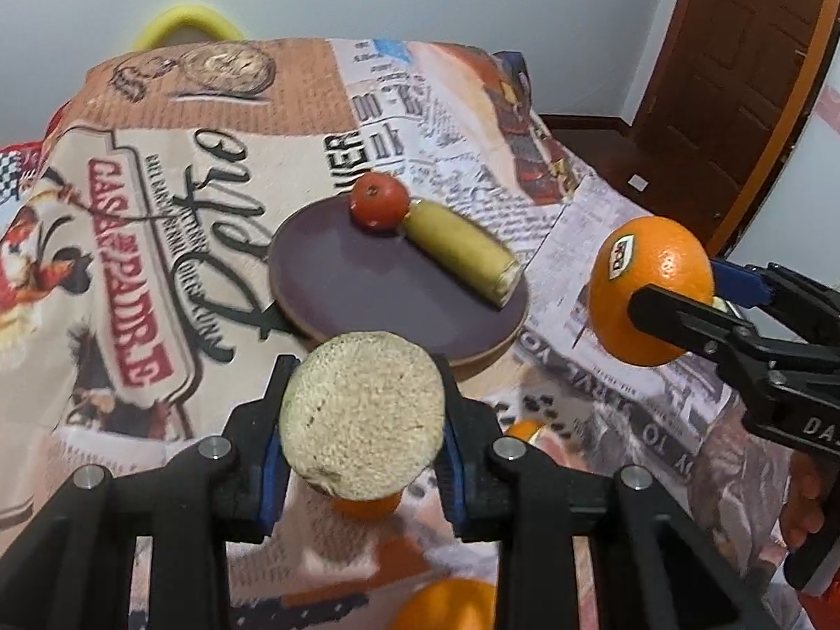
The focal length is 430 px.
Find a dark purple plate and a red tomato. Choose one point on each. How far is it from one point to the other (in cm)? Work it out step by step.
Dark purple plate: pixel (337, 277), depth ≈ 31.9 cm
Red tomato: pixel (381, 198), depth ≈ 34.4 cm
Gap in the image plane ≈ 7.0 cm
Depth gap = 34.4 - 31.9 = 2.5 cm
Distance = √(gap in the image plane² + depth gap²) = √(7.0² + 2.5²) = 7.4 cm
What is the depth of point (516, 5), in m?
1.368
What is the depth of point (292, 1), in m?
1.142
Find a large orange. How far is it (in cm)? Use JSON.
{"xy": [649, 249], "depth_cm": 14.8}
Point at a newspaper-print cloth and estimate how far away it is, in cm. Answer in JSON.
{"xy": [108, 334], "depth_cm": 24.8}
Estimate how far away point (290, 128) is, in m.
0.476
